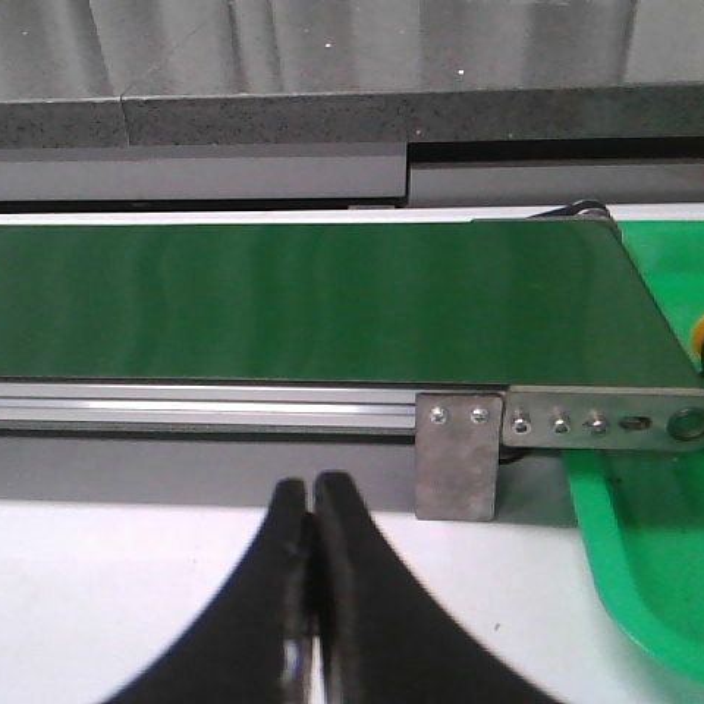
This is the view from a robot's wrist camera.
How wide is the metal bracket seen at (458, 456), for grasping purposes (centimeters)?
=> 3.4 centimeters
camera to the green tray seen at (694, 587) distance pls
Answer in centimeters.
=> 28.2 centimeters
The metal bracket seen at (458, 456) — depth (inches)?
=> 11.8 inches
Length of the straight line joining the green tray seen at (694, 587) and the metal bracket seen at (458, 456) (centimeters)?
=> 10.1 centimeters
